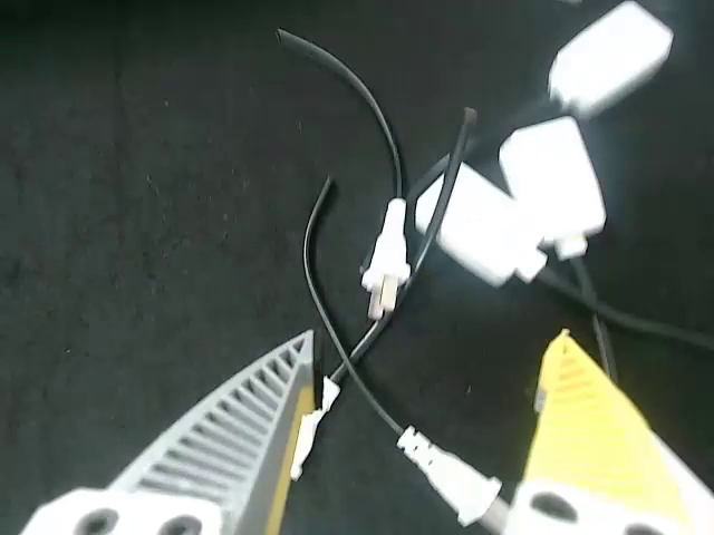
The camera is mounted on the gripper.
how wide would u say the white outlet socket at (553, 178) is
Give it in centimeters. 3.5 centimeters
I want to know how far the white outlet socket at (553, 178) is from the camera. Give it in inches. 8.5 inches
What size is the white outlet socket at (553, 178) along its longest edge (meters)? 0.059 meters
